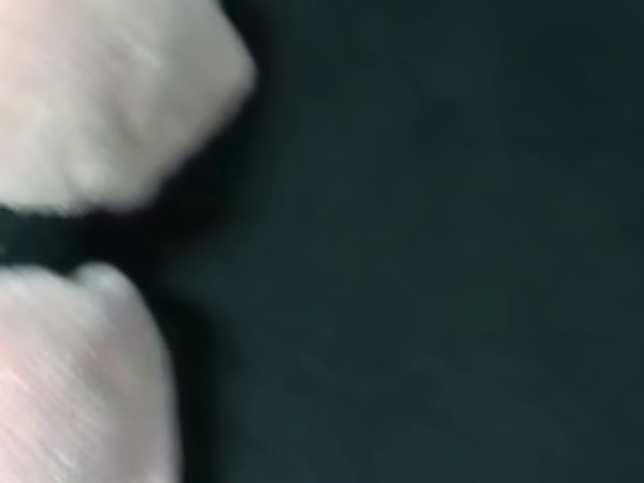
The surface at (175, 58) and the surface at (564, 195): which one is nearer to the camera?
The surface at (175, 58)
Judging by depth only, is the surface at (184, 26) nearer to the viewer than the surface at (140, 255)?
Yes
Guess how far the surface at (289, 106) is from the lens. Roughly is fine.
0.39m
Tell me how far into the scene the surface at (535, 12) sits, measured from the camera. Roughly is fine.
0.40m
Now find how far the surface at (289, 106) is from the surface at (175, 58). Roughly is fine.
0.06m
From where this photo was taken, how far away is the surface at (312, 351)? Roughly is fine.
0.40m
